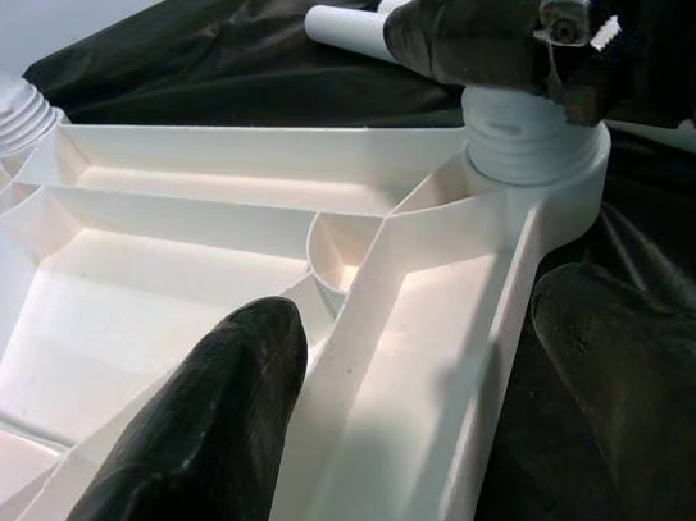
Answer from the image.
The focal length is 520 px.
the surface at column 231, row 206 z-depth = 217 millimeters
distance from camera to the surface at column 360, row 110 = 285 millimeters
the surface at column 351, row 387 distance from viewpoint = 167 millimeters
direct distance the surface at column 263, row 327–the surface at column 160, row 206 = 171 millimeters
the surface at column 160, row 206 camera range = 237 millimeters
